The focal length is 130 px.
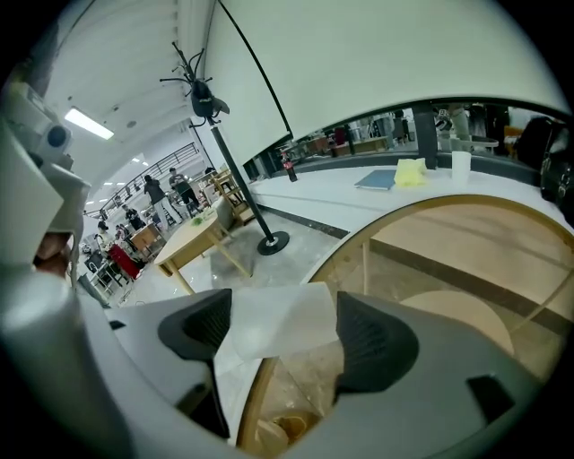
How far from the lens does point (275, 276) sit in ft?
2.679

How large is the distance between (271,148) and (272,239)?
97.8 cm

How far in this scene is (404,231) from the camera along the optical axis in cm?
22.1

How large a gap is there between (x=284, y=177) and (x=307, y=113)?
30.36 inches

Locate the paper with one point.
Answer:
(270, 314)

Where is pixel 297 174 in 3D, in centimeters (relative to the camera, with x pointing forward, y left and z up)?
(125.1, -11.8, 50.1)

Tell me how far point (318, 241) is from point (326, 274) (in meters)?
0.751

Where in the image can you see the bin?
[280, 434]

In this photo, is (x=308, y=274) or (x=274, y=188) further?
(x=274, y=188)

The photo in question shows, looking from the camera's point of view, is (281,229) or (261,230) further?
(261,230)

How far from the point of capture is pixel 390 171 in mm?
494

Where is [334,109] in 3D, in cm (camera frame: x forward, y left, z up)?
(54.0, -25.4, 59.2)

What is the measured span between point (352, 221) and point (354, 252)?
50.5 centimetres

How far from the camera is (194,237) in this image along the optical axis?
62.3cm

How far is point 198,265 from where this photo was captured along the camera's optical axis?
133.7 centimetres

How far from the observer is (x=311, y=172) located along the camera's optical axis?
3.550 feet

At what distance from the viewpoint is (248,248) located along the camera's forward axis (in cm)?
122.6

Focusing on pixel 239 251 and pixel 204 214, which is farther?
pixel 239 251

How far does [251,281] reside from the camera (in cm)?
86.8
